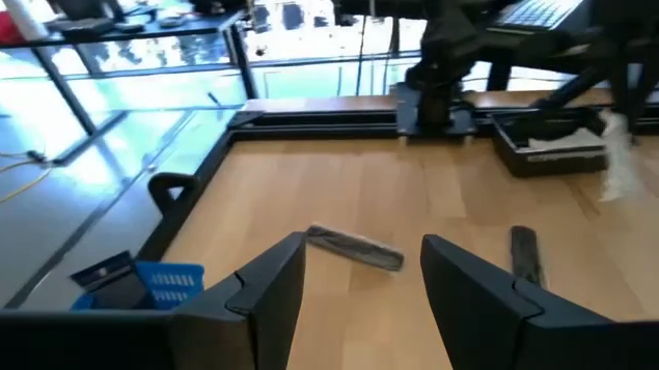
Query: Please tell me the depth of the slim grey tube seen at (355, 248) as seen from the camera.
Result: It's about 40.2 cm away.
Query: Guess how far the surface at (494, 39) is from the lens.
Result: The depth is 73.3 cm.
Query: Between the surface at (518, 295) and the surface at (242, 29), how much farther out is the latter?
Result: Something like 188.8 cm.
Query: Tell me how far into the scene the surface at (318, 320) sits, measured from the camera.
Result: About 33.6 cm.
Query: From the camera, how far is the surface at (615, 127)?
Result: It's about 31.0 cm away.
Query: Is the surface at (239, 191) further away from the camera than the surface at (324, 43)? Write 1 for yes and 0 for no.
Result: 0
